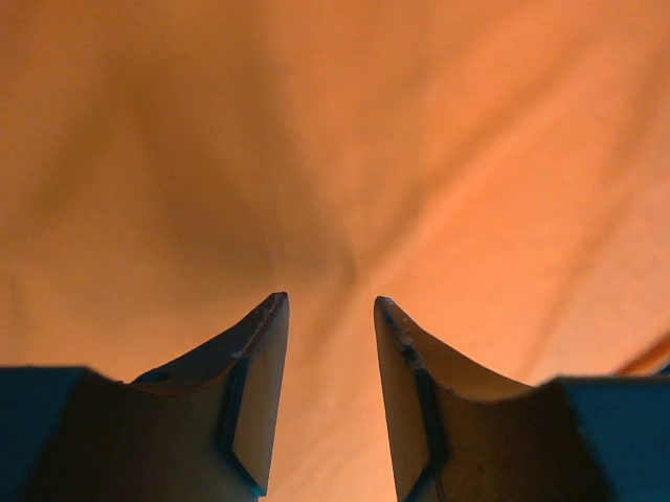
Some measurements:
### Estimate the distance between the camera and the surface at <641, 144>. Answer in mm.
188mm

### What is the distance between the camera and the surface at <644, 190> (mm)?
206mm

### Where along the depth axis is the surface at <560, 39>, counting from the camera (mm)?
148mm

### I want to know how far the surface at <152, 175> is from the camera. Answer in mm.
126mm

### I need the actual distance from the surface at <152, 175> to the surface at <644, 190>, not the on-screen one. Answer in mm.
229mm

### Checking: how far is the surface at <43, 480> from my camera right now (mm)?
32mm

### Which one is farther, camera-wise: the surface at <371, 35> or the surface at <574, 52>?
the surface at <574, 52>

